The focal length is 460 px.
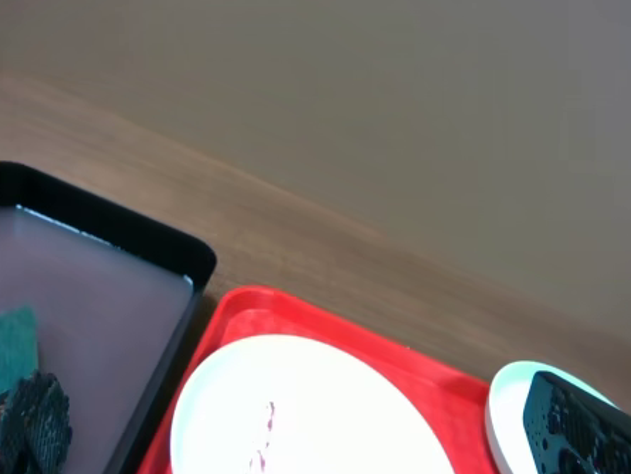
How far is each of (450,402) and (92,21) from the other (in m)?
0.577

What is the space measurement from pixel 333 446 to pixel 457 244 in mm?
408

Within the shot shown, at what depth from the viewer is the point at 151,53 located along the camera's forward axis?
1.827 feet

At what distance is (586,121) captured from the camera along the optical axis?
56.1 centimetres

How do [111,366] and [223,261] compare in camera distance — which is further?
[223,261]

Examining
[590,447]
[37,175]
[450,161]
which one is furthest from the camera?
[450,161]

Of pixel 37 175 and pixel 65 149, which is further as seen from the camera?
pixel 65 149

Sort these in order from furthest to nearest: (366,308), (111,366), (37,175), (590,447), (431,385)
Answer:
(366,308) → (431,385) → (37,175) → (111,366) → (590,447)

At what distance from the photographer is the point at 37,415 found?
8.4 cm

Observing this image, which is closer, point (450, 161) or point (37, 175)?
point (37, 175)

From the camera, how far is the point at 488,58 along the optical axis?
1.761 ft

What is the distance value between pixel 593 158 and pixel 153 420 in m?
0.579

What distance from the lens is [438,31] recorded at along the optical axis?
0.527m

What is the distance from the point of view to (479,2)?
1.677 ft

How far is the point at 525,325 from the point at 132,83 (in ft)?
1.934

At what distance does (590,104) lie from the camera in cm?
55.2

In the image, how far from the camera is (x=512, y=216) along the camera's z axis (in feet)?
2.043

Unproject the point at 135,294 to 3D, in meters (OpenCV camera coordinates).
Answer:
(-0.134, 0.043, 0.336)

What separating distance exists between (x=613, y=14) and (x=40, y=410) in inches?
24.83

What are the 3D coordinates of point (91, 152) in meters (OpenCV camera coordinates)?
(-0.244, -0.092, 0.491)

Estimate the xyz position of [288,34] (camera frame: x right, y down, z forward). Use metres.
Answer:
(-0.032, -0.237, 0.538)

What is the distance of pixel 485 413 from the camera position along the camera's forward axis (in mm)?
366

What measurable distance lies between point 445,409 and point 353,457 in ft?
0.383
